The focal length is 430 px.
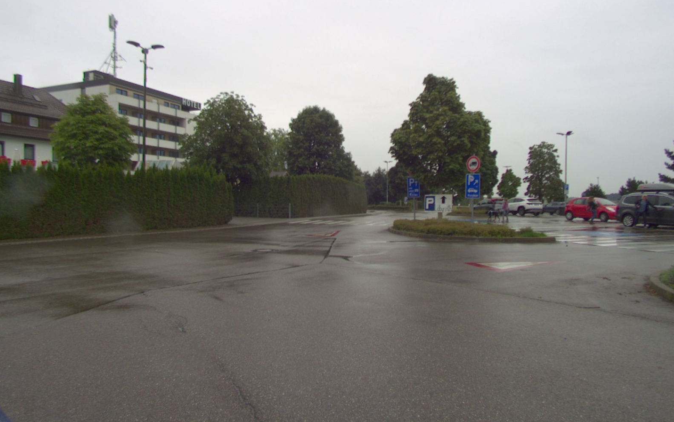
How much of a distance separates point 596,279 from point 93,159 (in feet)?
71.5

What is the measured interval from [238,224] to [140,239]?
6.17 m

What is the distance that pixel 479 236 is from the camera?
15.4 meters

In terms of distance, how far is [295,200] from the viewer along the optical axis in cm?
2929

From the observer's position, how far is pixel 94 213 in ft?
59.6

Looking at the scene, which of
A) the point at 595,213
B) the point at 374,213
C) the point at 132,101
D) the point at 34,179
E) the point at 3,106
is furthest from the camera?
the point at 132,101

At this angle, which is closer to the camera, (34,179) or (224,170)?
(34,179)

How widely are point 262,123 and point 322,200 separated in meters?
7.41

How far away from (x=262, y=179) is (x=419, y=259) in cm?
2170

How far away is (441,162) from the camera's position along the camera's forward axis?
1705 cm

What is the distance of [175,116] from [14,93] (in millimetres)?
35072

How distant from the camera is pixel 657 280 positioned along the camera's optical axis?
7031 mm

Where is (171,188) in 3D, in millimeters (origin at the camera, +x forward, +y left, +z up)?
(20913, 8270, 1102)

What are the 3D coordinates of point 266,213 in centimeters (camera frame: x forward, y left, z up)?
(2930, 487, -14)

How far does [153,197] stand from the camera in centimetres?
2013

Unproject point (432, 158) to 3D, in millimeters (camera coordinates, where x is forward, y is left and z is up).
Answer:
(16880, -3756, 2003)

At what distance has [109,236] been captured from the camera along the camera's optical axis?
1834cm

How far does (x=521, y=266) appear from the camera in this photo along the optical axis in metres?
9.23

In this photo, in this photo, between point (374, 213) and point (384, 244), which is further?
point (374, 213)

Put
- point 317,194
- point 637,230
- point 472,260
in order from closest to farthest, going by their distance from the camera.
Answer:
1. point 472,260
2. point 637,230
3. point 317,194

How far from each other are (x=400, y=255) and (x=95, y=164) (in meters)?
16.3

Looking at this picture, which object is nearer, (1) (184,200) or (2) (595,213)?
(1) (184,200)

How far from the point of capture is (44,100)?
141ft
